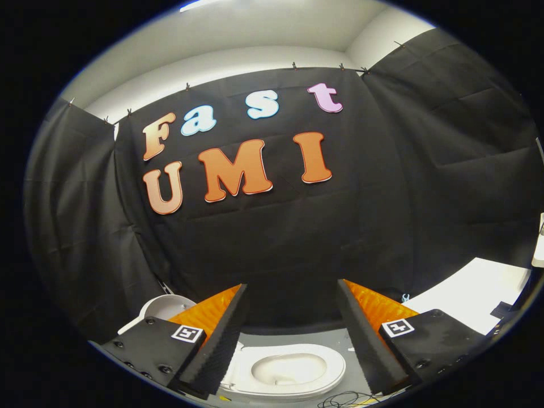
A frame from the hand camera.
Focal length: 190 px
closest to cam between the grey floor near (292,339) and pixel (410,123)?

Weighing the grey floor near (292,339) against pixel (410,123) for camera distance, the nearer is pixel (410,123).

Find out if pixel (308,167) is farther than 0.7 m from the camera

Yep

Depth estimate for pixel (216,215), please. No need to be exact.

The camera is separated from pixel (216,215) by 0.98 m.

